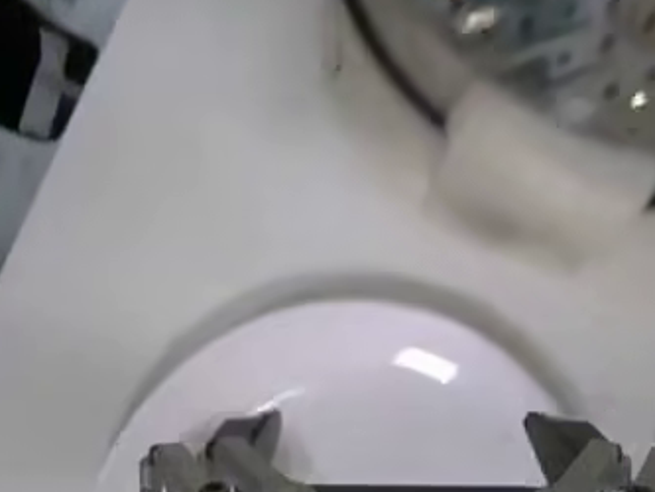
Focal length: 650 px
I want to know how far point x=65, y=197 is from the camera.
43.8 cm
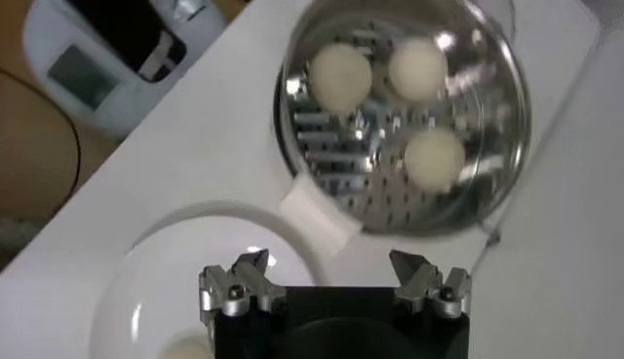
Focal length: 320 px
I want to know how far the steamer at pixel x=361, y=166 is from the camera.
39.6 cm
